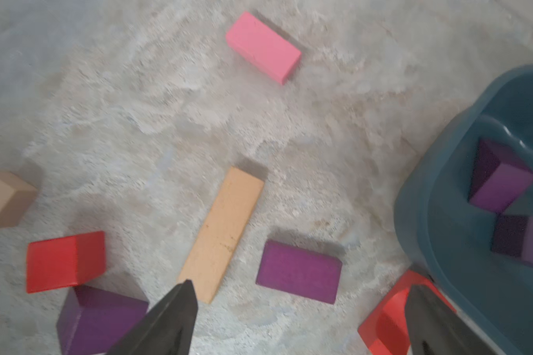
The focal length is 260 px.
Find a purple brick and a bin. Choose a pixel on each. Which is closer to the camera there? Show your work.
Purple brick: at (299, 271), depth ≈ 19.4 cm
Bin: at (423, 189), depth ≈ 15.8 cm
Compare the depths: 15.8 < 19.4
Closer to the camera: bin
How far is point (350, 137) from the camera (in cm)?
22.8
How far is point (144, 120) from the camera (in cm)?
22.0
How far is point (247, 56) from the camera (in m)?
0.227
